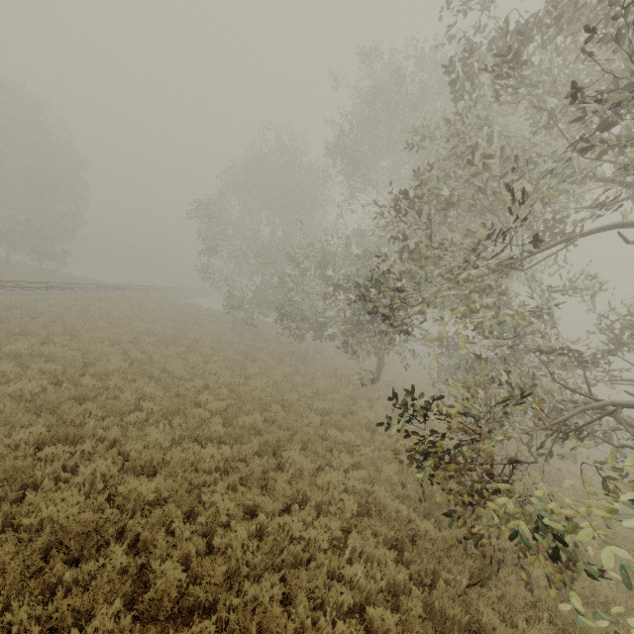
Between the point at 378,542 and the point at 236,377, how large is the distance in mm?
9109

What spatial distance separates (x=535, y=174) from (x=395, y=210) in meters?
3.59

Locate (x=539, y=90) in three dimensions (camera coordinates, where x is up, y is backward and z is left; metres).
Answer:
(3.93, -5.51, -3.86)

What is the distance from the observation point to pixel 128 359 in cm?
1281

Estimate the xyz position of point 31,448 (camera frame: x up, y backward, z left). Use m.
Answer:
(-2.58, -6.23, 5.62)

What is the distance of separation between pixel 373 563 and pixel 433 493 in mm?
2912

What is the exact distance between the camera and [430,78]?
14.9 meters

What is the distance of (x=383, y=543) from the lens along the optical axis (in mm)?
6293

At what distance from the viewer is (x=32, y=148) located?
2708cm

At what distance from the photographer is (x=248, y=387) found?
12859mm

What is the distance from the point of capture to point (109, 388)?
30.8 ft

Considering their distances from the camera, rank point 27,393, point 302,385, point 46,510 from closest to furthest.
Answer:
1. point 46,510
2. point 27,393
3. point 302,385

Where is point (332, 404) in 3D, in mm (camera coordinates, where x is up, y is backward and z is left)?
(-3442, -12445, -603)

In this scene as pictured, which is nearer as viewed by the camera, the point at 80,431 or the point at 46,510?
the point at 46,510

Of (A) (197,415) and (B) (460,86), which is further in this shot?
(A) (197,415)

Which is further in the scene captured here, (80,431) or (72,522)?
(80,431)

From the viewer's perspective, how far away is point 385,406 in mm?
15008

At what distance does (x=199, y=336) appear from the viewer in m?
19.6

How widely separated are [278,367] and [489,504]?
510 inches

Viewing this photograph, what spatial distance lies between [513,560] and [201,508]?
609 centimetres

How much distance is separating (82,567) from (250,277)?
28.2 m

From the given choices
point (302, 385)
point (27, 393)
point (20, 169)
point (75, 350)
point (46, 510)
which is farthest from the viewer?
point (20, 169)

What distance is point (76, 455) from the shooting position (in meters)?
6.21
